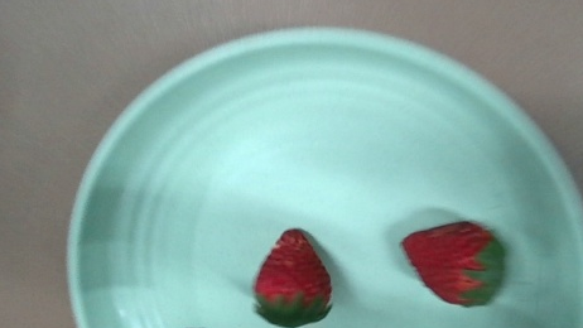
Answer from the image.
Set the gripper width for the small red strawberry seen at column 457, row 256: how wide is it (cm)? The estimated width of the small red strawberry seen at column 457, row 256 is 3.3cm.
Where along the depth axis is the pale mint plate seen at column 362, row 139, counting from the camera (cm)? The distance between the camera and the pale mint plate seen at column 362, row 139 comes out to 19.0cm.
